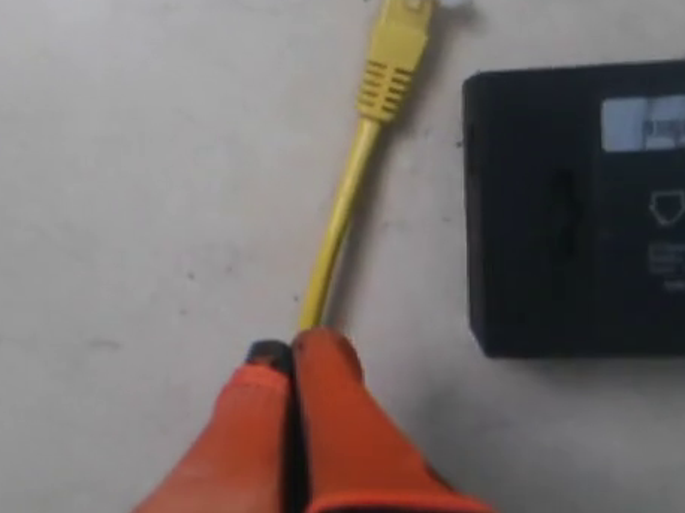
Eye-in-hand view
### At which pixel can you see the black network box, and how far away, in inches?
(618,231), 5.4in

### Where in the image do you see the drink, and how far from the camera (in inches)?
Not found.

